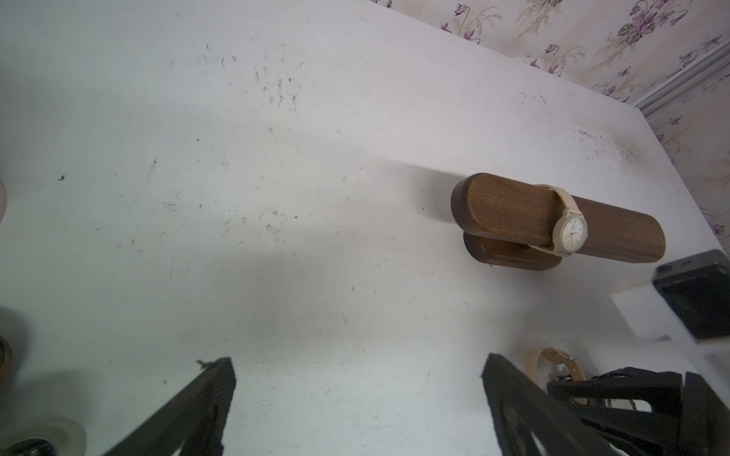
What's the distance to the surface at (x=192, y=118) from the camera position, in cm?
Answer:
Maybe 24.9 centimeters.
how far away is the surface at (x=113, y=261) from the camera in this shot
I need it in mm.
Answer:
Roughly 186 millimeters.
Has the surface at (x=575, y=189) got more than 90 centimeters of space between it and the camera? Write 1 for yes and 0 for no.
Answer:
0
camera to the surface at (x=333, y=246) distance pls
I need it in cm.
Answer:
The depth is 24.3 centimeters.
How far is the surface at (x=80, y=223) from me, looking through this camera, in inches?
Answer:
It's roughly 7.4 inches from the lens.
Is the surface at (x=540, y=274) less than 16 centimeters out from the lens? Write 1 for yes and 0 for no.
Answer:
0
